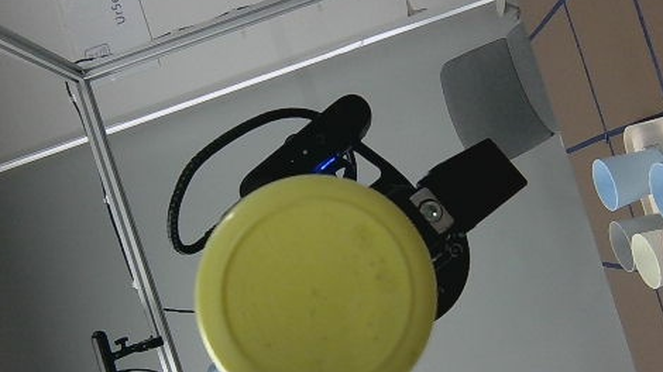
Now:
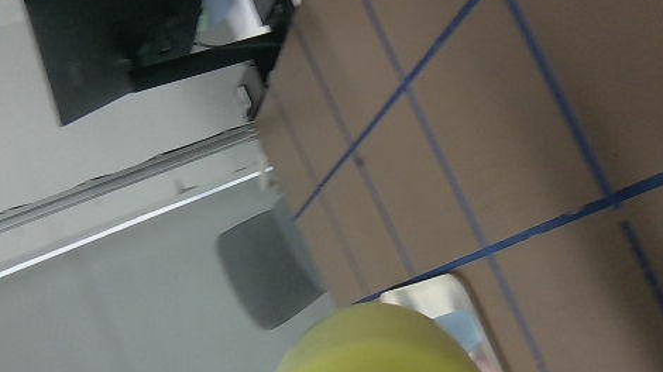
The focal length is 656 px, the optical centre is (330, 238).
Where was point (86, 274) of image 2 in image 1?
[311, 94]
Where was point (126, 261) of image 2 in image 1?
[349, 84]
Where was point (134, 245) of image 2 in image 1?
[358, 68]
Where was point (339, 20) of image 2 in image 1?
out of view
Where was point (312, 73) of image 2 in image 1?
out of view
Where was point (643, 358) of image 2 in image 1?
out of view
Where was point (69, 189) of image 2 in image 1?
out of view
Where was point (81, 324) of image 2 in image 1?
hidden
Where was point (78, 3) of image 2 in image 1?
out of view
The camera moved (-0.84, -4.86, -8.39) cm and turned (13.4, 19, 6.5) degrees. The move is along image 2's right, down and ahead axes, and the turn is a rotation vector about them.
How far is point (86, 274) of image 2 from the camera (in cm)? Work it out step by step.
In image 1: (311, 94)
Lens distortion: small
Without the rotation = (311, 94) rotated by (-13.4, -19, -6.5) degrees = (77, 262)
Shift in y = 262 - 274 = -12 px
Pixels from centre = 262 - 238 = 24 px
Depth = (focal length * move down - pixels from centre * move ahead) / shift = (656 * (-4.86) - 24 * (-8.39)) / (-12) = (-3188.16 - (-201.36)) / (-12) = -2986.8 / (-12) = 248.9 cm
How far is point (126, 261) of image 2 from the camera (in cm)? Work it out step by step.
In image 1: (349, 84)
Lens distortion: small
Without the rotation = (349, 84) rotated by (-13.4, -19, -6.5) degrees = (118, 249)
Shift in y = 249 - 261 = -12 px
Pixels from centre = 249 - 238 = 11 px
Depth = (focal length * move down - pixels from centre * move ahead) / shift = (656 * (-4.86) - 11 * (-8.39)) / (-12) = (-3188.16 - (-92.29)) / (-12) = -3095.87 / (-12) = 258.0 cm
